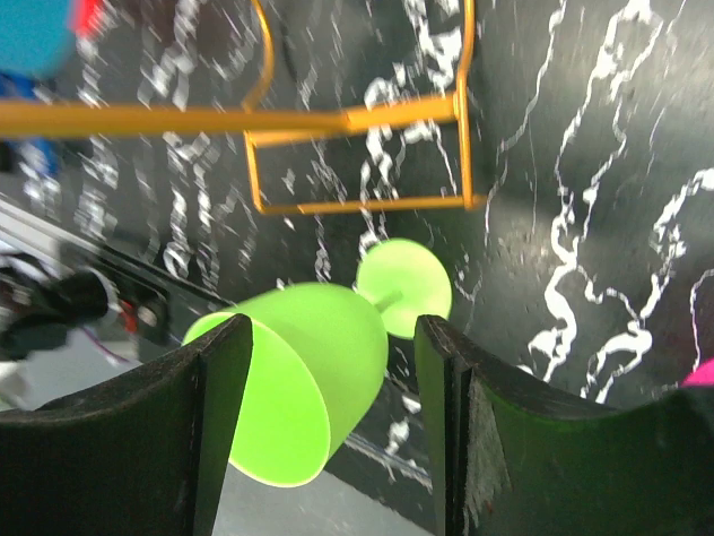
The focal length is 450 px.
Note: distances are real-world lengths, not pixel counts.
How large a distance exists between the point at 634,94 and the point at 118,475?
0.275 m

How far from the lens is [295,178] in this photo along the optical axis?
13.74 inches

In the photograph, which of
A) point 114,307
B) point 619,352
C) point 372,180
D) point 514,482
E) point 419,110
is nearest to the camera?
point 514,482

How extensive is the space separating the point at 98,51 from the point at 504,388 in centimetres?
49.2

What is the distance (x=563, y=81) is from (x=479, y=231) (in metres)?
0.097

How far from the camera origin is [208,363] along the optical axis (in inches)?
3.91

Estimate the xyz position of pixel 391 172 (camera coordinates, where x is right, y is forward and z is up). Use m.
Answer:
(0.024, 0.309, 0.066)

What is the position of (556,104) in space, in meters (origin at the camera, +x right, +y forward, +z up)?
(0.113, 0.250, 0.092)

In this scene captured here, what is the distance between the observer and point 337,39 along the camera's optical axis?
0.303 meters

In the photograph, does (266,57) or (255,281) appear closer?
(266,57)

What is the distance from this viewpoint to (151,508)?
0.234 feet

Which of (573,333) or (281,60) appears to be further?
(281,60)

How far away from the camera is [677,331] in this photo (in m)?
0.250

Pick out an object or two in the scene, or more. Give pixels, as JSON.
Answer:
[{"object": "green glass", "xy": [305, 381]}]

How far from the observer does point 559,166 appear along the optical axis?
25.7cm

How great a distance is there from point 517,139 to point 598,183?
0.052 meters

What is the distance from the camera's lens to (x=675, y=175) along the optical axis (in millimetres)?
232

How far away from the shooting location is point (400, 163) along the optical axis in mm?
304
